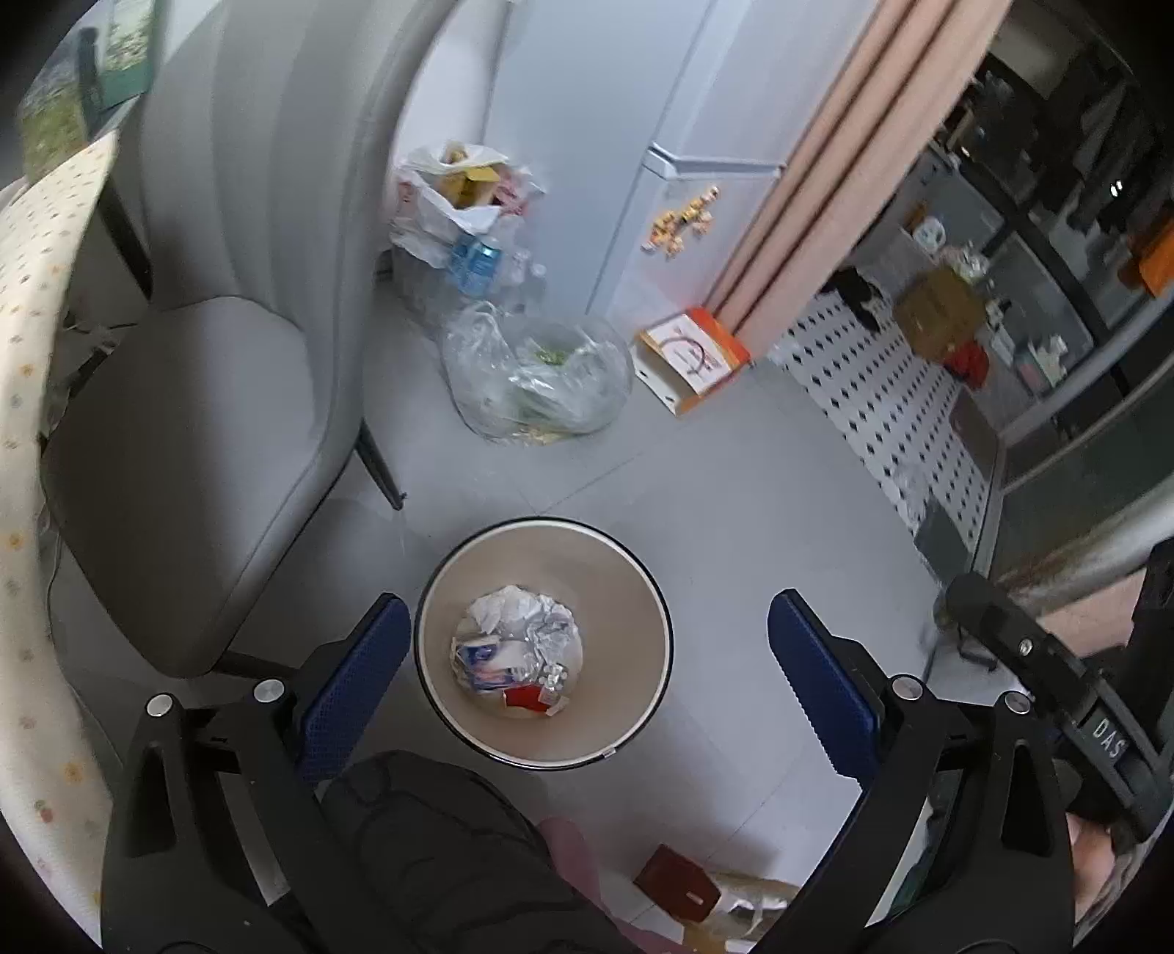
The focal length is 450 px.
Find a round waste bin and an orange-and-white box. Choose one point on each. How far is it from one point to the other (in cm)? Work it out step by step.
Round waste bin: at (544, 643), depth ≈ 58.0 cm
Orange-and-white box: at (693, 360), depth ≈ 105.7 cm
Offset across the image ≈ 59.4 cm
Depth offset = 105.7 - 58.0 = 47.7 cm
Straight-line distance = √(offset across the image² + depth offset²) = √(59.4² + 47.7²) = 76.2 cm
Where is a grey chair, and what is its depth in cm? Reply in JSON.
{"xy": [206, 456], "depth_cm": 33.9}
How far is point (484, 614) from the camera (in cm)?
57.7
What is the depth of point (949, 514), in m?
1.262
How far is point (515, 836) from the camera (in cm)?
25.3
